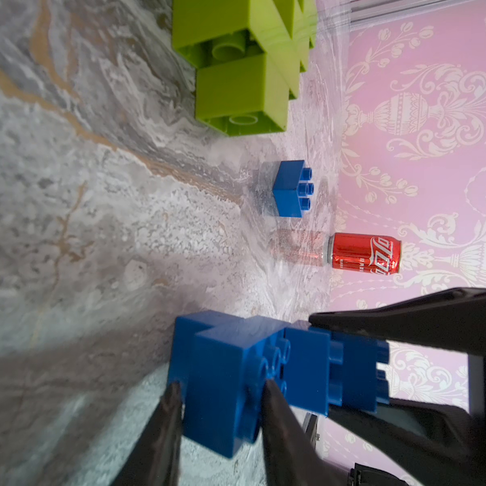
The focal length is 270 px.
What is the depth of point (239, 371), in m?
0.086
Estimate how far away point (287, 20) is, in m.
0.126
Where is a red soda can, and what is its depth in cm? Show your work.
Position in the image: (369, 254)
Opposite edges: (362, 271), (365, 235)
Apparent size = sqrt((365 - 362)^2 + (271 - 235)^2) = 36 px
Physical size ≈ 6.1 cm
Depth = focal length * physical size / apparent size = 270 * 6.1 / 36 = 45.8 cm
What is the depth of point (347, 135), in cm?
63.0
